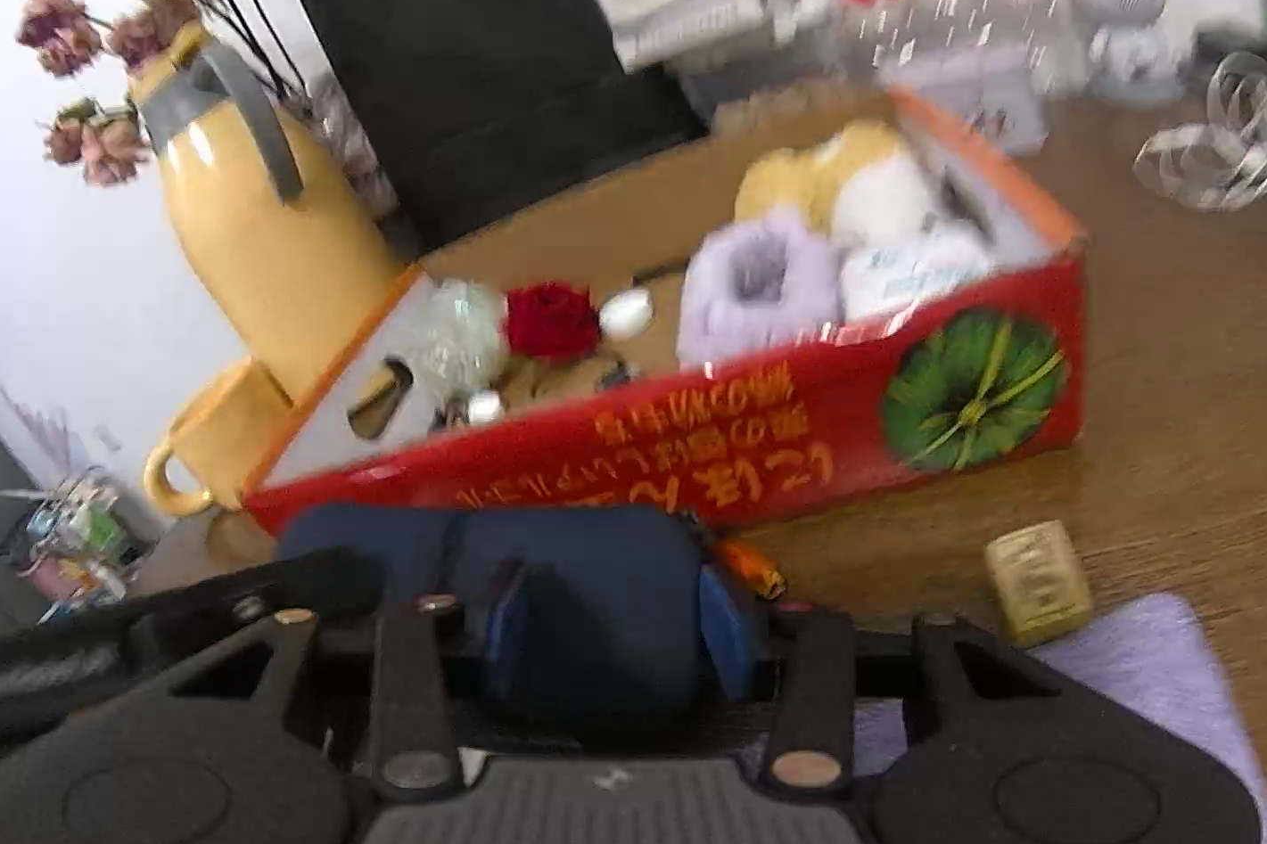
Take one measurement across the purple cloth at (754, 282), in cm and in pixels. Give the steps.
Real size ~ 6.3 cm
Opposite edges: (681, 302), (837, 260)
Size in pixels = sqrt((837 - 681)**2 + (302 - 260)**2) = 162 px
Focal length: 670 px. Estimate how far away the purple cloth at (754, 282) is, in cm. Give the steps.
Depth = focal length * real size / size in pixels = 670 * 6.3 / 162 = 26.1 cm
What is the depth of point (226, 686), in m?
0.070
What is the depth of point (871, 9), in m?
0.380
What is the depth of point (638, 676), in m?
0.134
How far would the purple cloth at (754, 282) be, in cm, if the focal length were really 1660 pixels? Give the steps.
Depth = focal length * real size / size in pixels = 1660 * 6.3 / 162 = 64.6 cm
